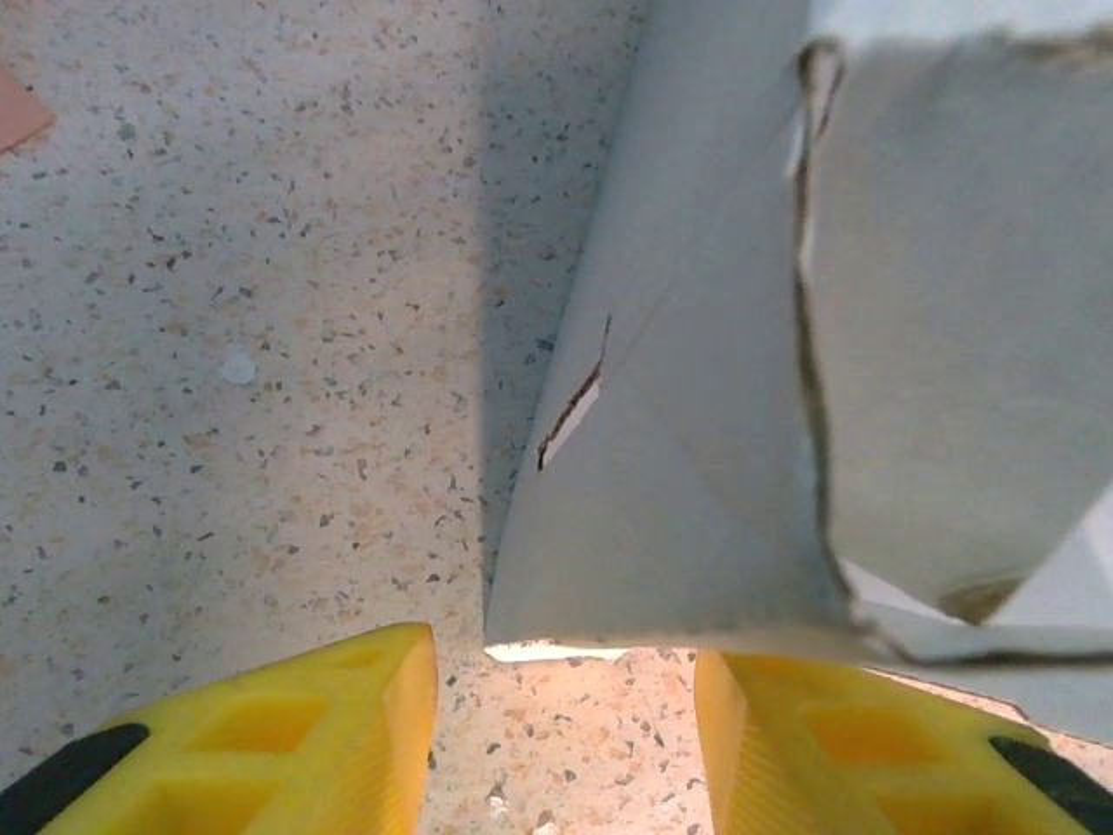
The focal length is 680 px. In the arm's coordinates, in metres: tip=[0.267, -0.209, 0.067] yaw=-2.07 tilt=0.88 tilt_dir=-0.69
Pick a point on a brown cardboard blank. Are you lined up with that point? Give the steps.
Brown cardboard blank: pixel (28, 122)
Where the gripper would land if lowered vertically: (507, 673)
Offset right in the image ~ -0.122 m
Offset up in the image ~ 0.122 m
Image right, in the arm's axes = (cos(yaw), sin(yaw)) = (cos(-2.07), sin(-2.07)) = (-0.479, -0.878)
Image up, in the arm's axes = (-sin(yaw), cos(yaw)) = (0.878, -0.479)
Move = offset right * image right + offset up * image up = -0.122 * (-0.479, -0.878) + 0.122 * (0.878, -0.479) = (0.166, 0.049) m
Target = tip + move = (0.267, -0.209) + (0.166, 0.049) = (0.433, -0.160) m
Distance to move = sqrt(0.166**2 + 0.049**2) = 0.173 m
Lined up (within 0.02 m)? 0.173 >= 0.02, so no
